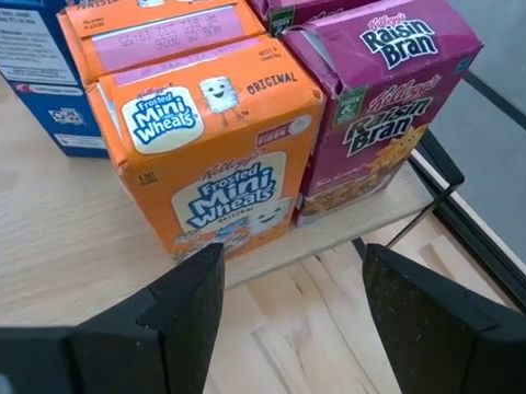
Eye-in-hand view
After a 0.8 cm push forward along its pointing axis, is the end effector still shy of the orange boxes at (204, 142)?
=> yes
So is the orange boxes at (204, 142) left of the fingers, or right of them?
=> left
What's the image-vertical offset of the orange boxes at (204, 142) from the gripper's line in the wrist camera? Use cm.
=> up: 3.2 cm
